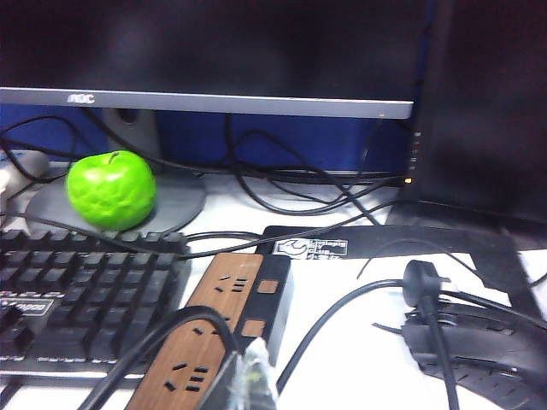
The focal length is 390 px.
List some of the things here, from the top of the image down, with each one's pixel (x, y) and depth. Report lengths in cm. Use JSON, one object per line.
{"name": "computer monitor", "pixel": [340, 58], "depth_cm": 33.9}
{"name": "black cable", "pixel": [248, 133], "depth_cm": 53.8}
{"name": "computer monitor", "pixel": [479, 149], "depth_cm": 36.9}
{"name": "black cable", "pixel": [10, 155], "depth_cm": 46.3}
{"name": "green apple", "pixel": [116, 190], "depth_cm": 36.1}
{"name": "black cable", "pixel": [208, 235], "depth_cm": 41.1}
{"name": "black cable", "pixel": [465, 296], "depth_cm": 29.1}
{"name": "black keyboard", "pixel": [71, 304], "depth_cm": 27.7}
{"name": "black cable", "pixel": [428, 308], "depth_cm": 27.5}
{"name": "black computer mouse", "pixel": [501, 357], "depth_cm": 25.1}
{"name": "brown power strip", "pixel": [191, 358], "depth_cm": 24.3}
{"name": "black cable", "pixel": [14, 385], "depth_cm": 25.3}

